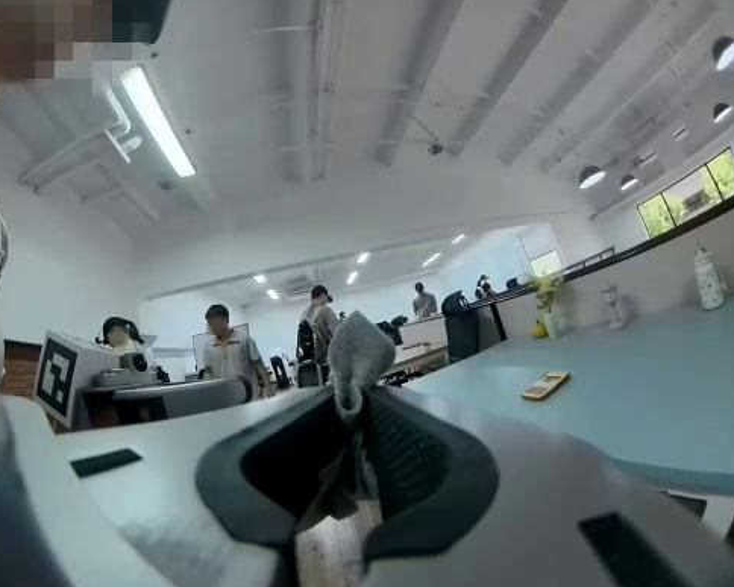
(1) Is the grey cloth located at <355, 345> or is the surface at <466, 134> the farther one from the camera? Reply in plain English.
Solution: The surface at <466, 134>, I'd say.
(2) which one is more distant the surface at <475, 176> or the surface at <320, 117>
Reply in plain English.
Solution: The surface at <475, 176> is further away.
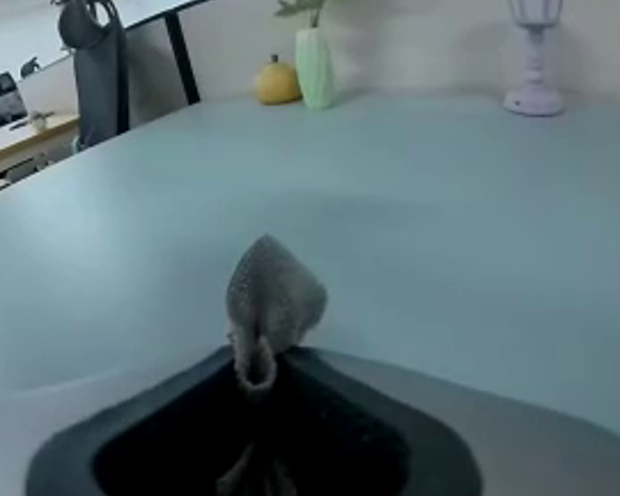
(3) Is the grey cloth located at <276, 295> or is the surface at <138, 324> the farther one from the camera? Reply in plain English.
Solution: The surface at <138, 324>, I'd say.
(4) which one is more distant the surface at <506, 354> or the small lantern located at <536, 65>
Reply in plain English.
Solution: The small lantern located at <536, 65> is further away.
